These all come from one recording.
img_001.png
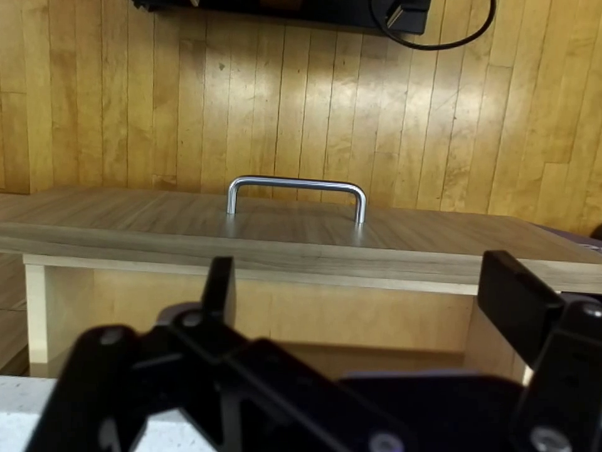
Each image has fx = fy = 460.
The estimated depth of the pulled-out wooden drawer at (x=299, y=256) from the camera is 30 cm.
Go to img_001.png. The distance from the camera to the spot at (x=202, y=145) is 102 cm.
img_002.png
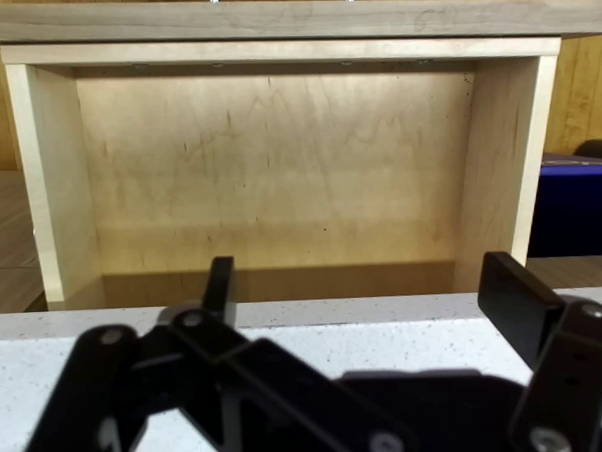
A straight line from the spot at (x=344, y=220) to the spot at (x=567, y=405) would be 36 cm long.
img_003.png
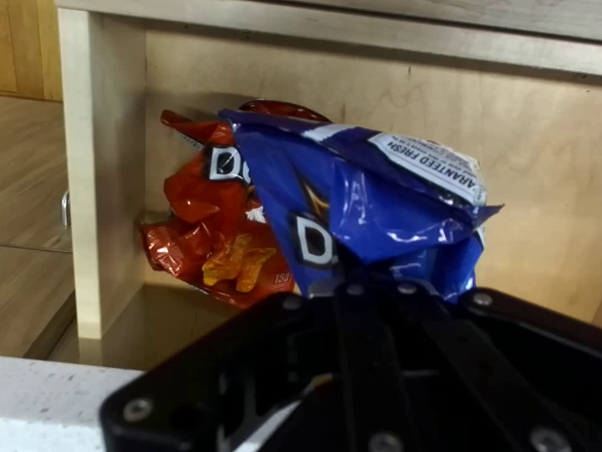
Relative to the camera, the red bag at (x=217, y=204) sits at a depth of 27 cm.
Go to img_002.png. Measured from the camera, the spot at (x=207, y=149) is 41 cm away.
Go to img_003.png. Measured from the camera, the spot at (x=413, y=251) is 14 cm away.
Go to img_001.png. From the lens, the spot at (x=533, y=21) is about 101 cm away.
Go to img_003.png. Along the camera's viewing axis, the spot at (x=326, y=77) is 29 cm out.
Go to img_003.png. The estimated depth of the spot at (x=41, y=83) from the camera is 91 cm.
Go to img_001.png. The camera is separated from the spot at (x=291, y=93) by 101 cm.
